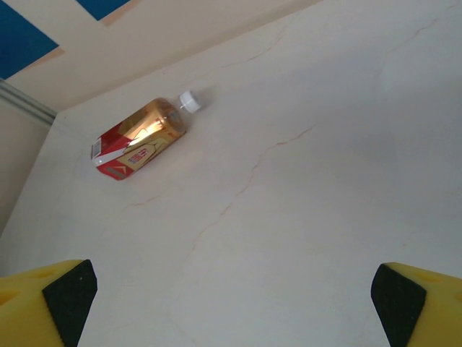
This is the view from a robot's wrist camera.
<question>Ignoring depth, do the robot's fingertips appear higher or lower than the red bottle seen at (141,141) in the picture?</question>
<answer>lower</answer>
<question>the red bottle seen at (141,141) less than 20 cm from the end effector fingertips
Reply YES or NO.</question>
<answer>NO</answer>
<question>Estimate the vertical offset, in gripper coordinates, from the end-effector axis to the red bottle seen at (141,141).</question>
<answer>down by 6.8 cm</answer>
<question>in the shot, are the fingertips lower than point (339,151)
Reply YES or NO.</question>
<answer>YES</answer>
